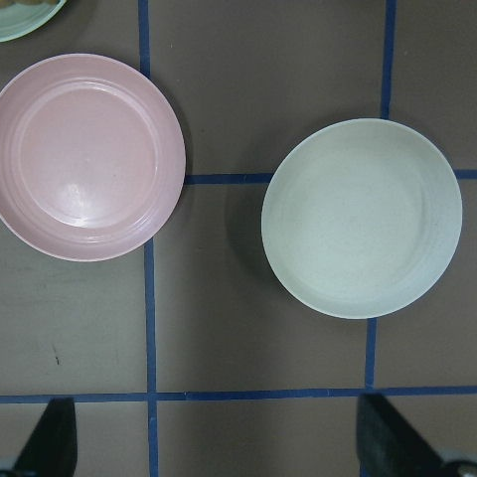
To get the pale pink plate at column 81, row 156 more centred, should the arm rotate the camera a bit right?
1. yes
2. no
2
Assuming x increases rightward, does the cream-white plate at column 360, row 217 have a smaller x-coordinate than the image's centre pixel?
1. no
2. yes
1
